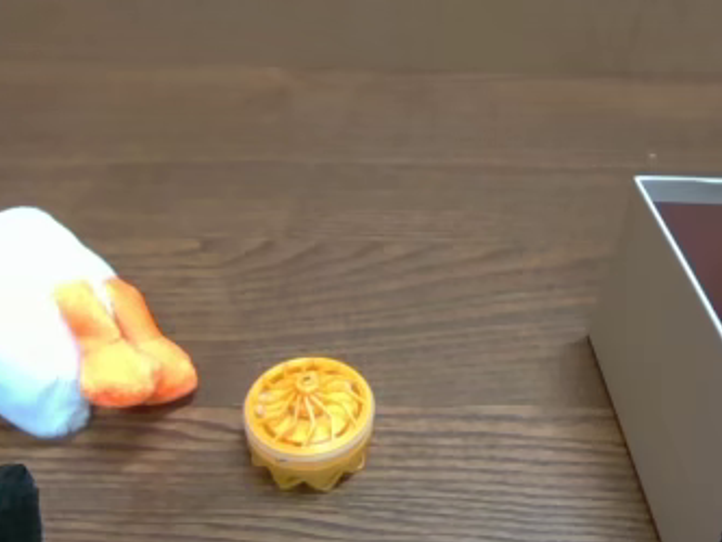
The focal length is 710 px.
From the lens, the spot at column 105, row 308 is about 27.3cm away.
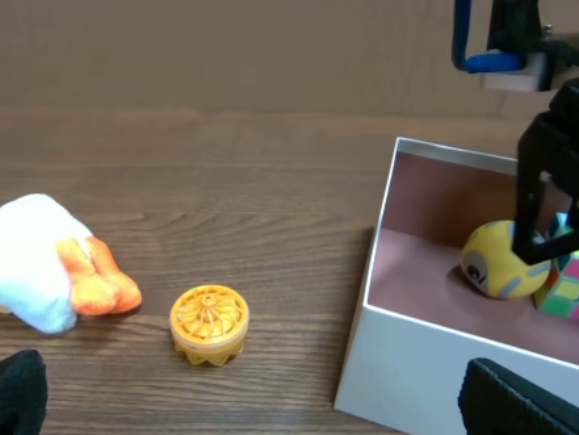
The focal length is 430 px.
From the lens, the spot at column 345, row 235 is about 39.1cm away.
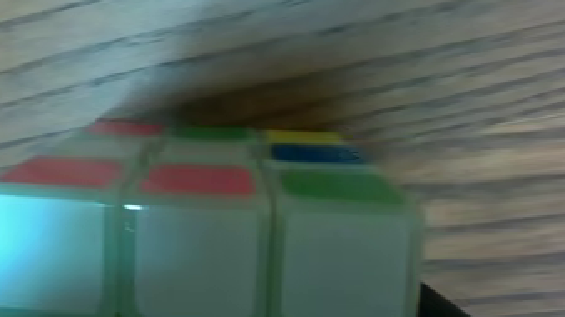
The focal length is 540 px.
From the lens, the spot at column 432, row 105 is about 12.3cm away.
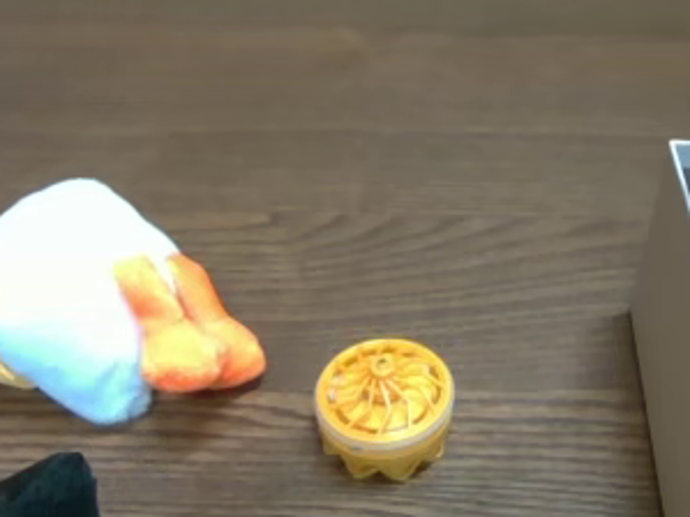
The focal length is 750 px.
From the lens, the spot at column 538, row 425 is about 29.0cm away.
